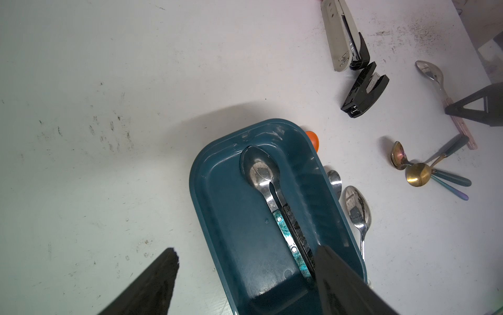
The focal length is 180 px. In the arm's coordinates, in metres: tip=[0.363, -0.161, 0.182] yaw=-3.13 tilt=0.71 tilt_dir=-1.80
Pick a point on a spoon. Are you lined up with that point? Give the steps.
Spoon: pixel (357, 207)
Going straight down, the gripper lands at: (226, 218)
Gap right in the image: about 0.218 m
Gap up in the image: about 0.010 m
Image right, in the arm's axes = (cos(yaw), sin(yaw)) = (cos(-3.13), sin(-3.13)) = (-1.000, -0.012)
Image up, in the arm's axes = (-sin(yaw), cos(yaw)) = (0.012, -1.000)
Move = gap right * image right + gap up * image up = 0.218 * (-1.000, -0.012) + 0.010 * (0.012, -1.000) = (-0.218, -0.013) m
New position = tip + move = (0.363, -0.161) + (-0.218, -0.013) = (0.145, -0.174) m
Distance to move = sqrt((-0.218)^2 + (-0.013)^2) = 0.218 m
Lined up (within 0.02 m)? 0.218 >= 0.02, so no
